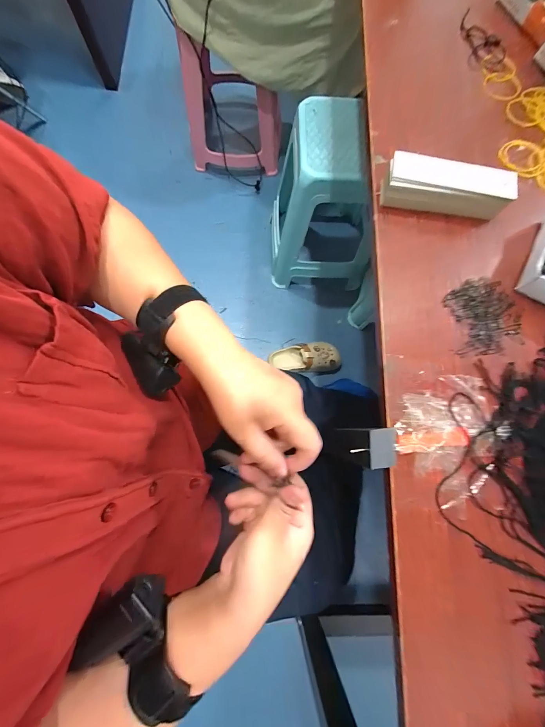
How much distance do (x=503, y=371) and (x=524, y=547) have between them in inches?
5.93

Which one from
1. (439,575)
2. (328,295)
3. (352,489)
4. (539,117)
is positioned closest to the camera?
(439,575)

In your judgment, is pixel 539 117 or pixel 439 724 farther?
pixel 539 117

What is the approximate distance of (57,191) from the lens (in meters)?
0.21

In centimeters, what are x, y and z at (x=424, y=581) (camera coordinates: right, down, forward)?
(12.1, 17.3, 22.9)

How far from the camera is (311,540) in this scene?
0.26 meters

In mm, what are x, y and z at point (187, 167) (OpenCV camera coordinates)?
(-371, -857, 1259)

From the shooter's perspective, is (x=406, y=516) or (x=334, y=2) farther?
(x=334, y=2)

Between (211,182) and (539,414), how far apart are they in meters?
1.37

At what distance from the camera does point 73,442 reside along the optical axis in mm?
182

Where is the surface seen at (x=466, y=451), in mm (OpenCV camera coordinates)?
(172, 77, 254)

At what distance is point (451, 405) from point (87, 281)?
0.34 metres

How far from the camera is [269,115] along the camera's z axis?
3.370 feet

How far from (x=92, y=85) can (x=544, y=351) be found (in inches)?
76.86

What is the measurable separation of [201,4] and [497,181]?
912 millimetres

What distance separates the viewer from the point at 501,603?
0.23 meters

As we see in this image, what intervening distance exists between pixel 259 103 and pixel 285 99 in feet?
0.92

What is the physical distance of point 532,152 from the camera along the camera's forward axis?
0.35 metres

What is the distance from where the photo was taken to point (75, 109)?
4.631 ft

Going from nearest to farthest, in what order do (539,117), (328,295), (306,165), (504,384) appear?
(504,384)
(539,117)
(306,165)
(328,295)

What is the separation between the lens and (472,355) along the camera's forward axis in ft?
0.92

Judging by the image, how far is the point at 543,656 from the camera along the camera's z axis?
0.727ft
